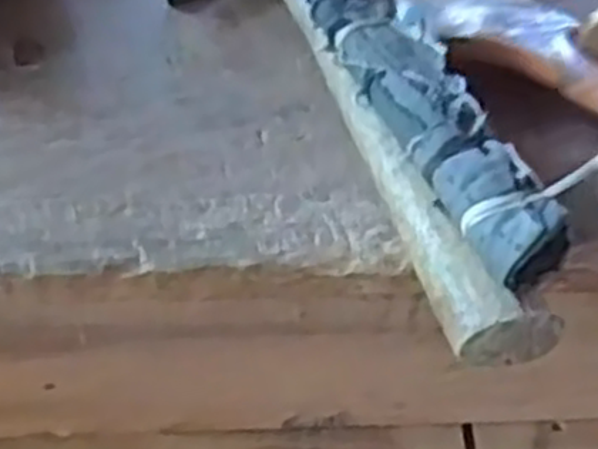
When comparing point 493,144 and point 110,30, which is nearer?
point 493,144

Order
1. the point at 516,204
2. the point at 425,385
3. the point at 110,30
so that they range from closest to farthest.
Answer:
the point at 516,204 < the point at 425,385 < the point at 110,30

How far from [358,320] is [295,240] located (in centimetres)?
4.4

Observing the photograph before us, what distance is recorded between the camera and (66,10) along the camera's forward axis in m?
0.47

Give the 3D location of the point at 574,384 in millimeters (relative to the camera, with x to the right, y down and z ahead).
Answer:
(113, 66, 419)

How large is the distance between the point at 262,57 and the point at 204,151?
0.233 ft

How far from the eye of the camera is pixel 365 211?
0.38m

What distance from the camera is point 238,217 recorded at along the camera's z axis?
14.64 inches

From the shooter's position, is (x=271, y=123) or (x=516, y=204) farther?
(x=271, y=123)

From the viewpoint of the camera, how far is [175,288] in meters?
0.36

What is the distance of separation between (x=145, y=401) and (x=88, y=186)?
3.62 inches

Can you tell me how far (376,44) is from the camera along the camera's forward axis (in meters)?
0.38

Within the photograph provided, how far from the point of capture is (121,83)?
42.9 cm

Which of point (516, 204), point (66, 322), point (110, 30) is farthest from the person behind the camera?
point (110, 30)

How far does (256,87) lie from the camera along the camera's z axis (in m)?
0.43

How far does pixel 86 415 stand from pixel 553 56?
0.796ft

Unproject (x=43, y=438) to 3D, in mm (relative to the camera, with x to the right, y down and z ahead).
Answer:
(-108, 91, 412)

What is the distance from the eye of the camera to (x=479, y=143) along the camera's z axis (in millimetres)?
345

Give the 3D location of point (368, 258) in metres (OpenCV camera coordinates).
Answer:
(0.025, 0.013, 0.366)

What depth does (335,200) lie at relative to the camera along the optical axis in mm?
384

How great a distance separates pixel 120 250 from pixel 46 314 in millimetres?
38

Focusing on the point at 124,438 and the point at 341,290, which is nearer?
the point at 341,290
